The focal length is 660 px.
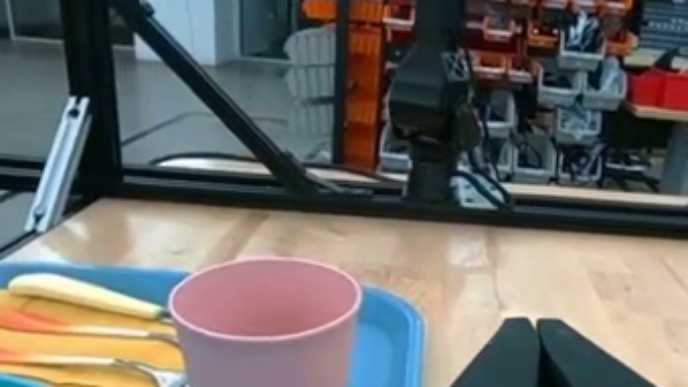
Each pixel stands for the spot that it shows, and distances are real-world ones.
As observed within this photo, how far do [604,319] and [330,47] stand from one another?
2132mm

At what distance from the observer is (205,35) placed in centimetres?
484.2

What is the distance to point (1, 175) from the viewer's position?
29.17 inches

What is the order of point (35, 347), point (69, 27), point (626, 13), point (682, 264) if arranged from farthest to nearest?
point (626, 13), point (69, 27), point (682, 264), point (35, 347)

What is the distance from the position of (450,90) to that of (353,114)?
6.139 ft

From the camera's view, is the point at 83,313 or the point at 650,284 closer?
the point at 83,313

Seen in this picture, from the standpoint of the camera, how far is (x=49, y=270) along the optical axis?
1.675 ft

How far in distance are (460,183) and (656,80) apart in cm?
153.2

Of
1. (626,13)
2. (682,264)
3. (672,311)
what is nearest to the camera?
(672,311)

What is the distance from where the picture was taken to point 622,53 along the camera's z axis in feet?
6.47

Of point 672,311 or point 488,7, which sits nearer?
point 672,311

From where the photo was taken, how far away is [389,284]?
1.784 ft

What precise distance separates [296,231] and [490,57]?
1567 millimetres

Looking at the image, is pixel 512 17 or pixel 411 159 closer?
pixel 411 159

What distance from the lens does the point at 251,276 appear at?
0.32m

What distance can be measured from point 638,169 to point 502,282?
215.5 cm

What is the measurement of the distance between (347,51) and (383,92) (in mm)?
193

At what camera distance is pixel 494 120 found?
2121 mm

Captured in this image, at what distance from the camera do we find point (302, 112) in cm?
262.8

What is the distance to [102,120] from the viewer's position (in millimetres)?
700

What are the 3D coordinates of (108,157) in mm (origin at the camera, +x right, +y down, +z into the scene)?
(-230, -35, 712)

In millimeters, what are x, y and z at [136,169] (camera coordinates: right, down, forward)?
(-216, -24, 757)

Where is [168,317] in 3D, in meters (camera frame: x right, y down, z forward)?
(-0.112, 0.082, 0.452)
